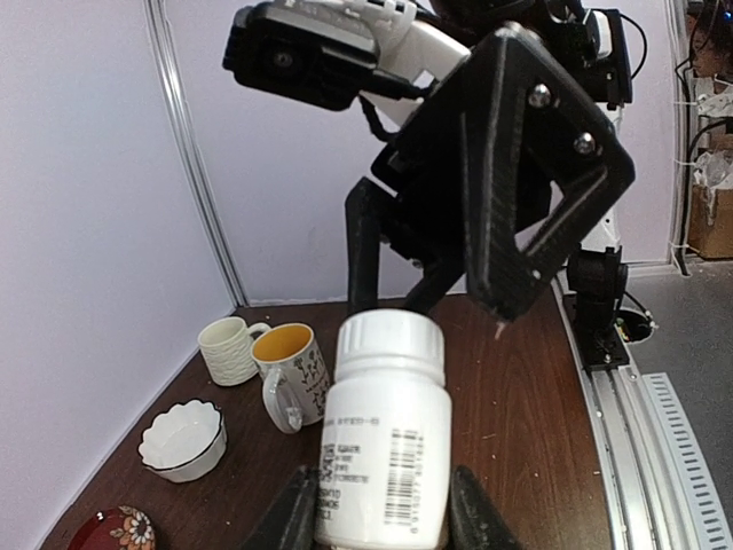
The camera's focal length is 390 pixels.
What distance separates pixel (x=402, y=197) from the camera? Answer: I'd say 7 in.
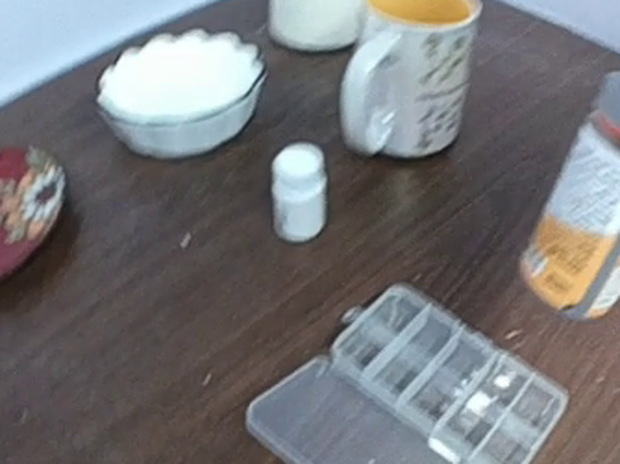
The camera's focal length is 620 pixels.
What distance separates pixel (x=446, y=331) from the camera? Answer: I'd say 15 in.
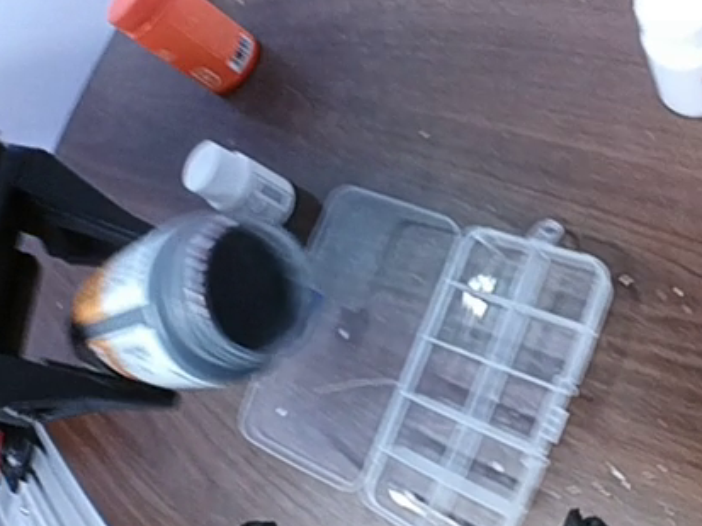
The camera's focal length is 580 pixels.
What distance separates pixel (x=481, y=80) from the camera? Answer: I'd say 11 in.
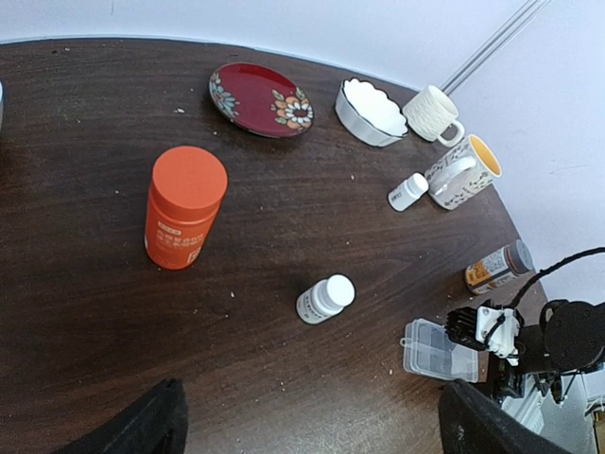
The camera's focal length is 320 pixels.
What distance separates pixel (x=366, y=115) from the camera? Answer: I'd say 20 in.
